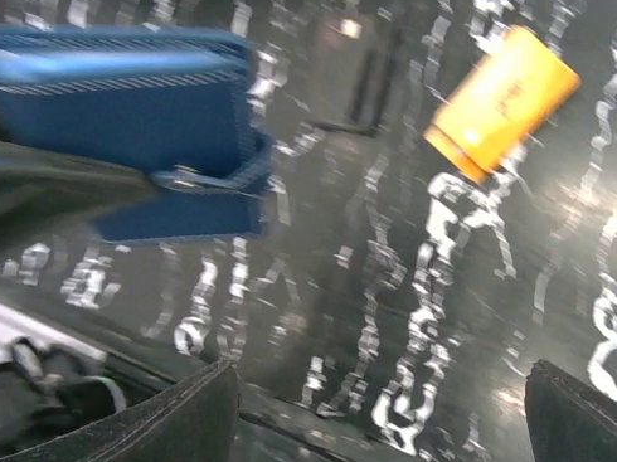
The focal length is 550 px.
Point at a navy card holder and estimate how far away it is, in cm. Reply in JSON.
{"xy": [125, 96], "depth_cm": 15.9}
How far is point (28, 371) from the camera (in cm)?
44.0
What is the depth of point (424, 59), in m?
0.417
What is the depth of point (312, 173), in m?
0.454
